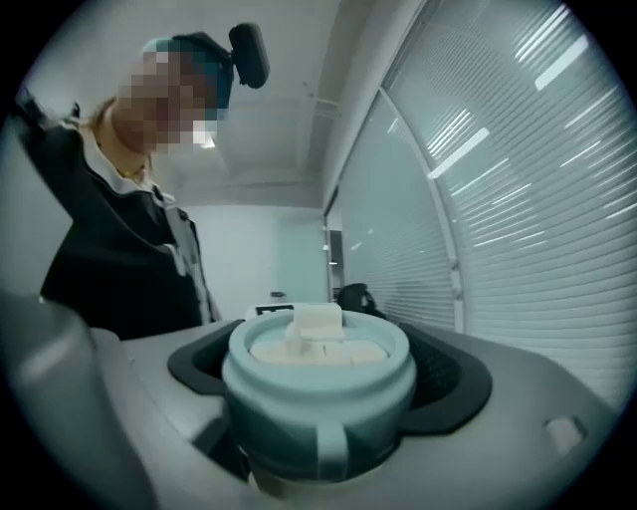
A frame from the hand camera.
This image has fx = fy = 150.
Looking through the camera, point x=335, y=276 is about 239.5 cm away.
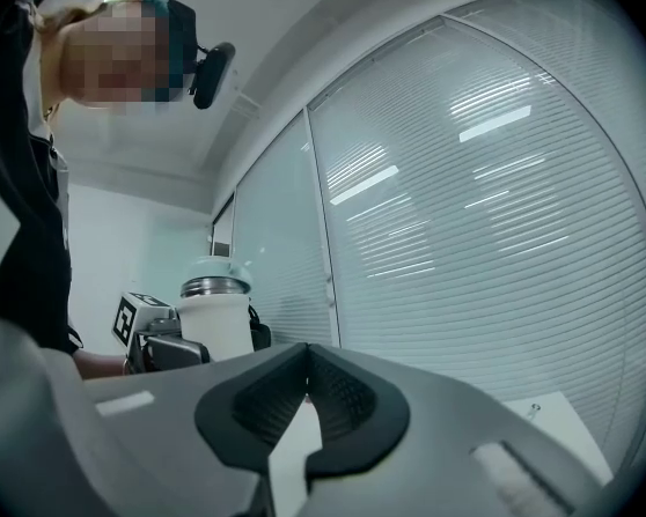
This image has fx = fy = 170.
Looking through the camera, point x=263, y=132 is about 140.7 cm away.
